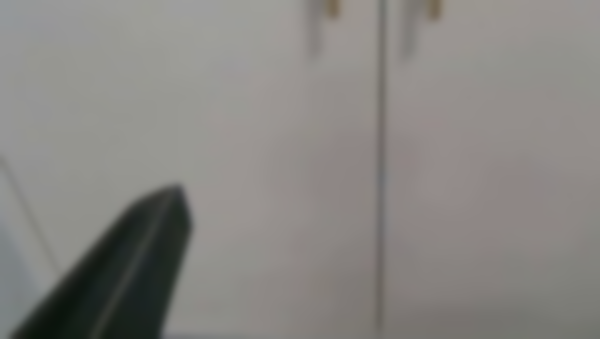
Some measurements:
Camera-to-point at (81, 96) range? Maybe 56.5 cm.
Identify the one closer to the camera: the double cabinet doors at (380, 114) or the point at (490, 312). The double cabinet doors at (380, 114) are in front.
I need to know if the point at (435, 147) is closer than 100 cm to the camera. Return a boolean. True
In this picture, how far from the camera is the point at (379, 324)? Close to 71.6 cm.
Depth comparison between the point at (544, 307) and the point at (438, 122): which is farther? The point at (544, 307) is farther.
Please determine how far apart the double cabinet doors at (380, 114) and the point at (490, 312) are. They're about 31.2 cm apart.
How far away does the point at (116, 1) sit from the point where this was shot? 50.8 cm, roughly.
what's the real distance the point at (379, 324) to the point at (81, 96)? Straight line: 43.2 cm.
